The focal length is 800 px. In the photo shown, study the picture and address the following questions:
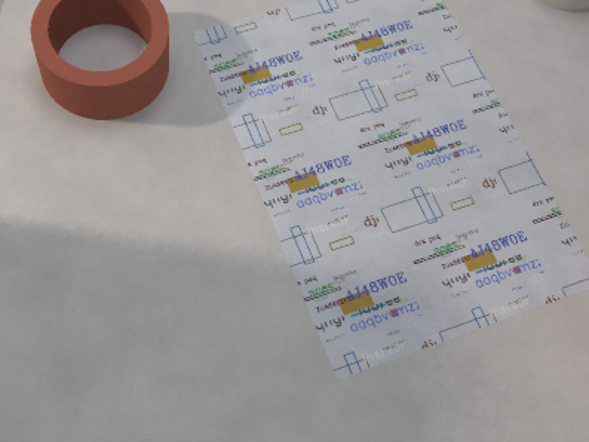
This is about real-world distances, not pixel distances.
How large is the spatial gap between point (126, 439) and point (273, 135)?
248mm

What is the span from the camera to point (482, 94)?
651 mm

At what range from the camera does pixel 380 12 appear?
0.669 meters

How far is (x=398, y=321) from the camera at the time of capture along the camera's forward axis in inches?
22.35

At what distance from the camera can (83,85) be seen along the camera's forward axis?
0.551 metres

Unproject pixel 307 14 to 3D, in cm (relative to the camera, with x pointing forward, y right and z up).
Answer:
(65.9, 1.1, 17.1)

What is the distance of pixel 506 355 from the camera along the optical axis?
22.44 inches

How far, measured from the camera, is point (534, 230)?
610mm

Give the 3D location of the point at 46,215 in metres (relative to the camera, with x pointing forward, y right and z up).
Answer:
(0.560, -0.178, 0.004)

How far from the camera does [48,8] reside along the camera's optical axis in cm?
57.1

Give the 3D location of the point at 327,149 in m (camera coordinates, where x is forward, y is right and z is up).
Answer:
(0.612, 0.024, 0.055)

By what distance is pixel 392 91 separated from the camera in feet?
2.102

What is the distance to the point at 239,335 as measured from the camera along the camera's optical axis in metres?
0.547

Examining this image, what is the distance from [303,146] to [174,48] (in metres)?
0.132
